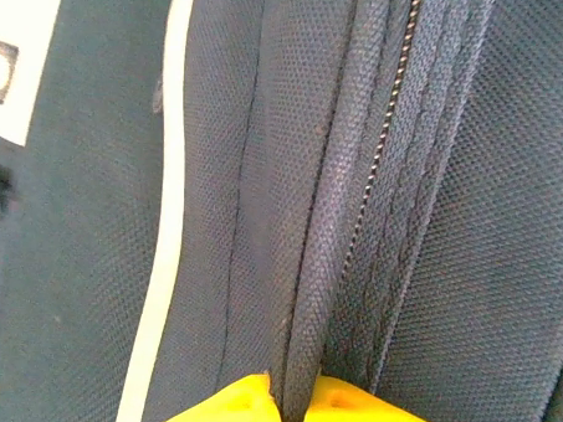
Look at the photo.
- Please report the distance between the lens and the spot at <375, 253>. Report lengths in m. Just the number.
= 0.078
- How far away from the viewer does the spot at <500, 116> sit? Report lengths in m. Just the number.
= 0.078
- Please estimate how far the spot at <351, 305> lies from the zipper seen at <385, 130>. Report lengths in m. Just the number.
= 0.029
